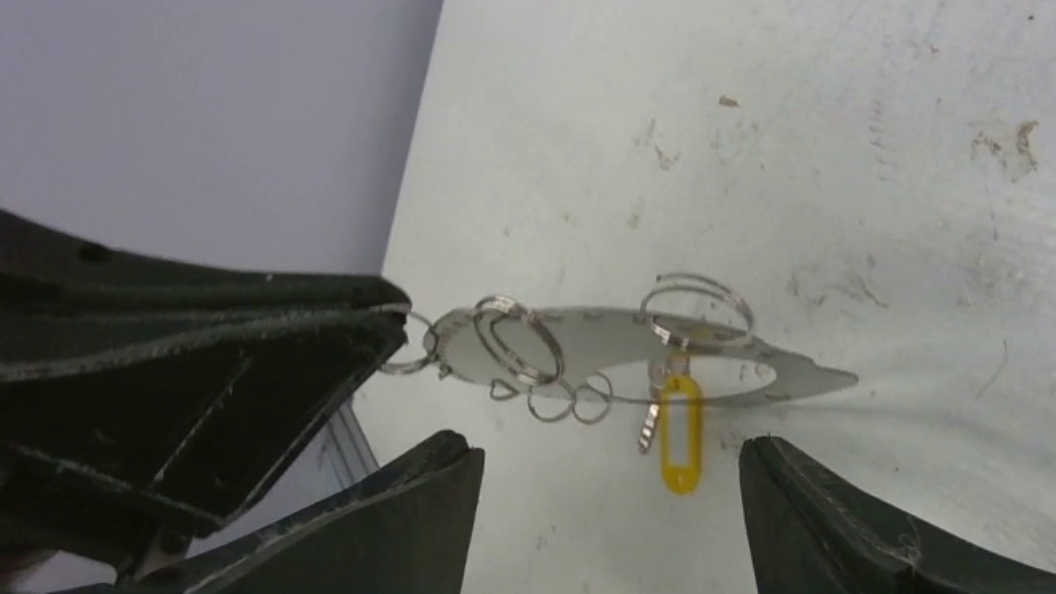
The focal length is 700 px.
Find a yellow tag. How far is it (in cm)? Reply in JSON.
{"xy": [679, 395], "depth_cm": 29.3}
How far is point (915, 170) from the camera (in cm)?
21.6
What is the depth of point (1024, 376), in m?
0.184
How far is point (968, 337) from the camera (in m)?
0.197
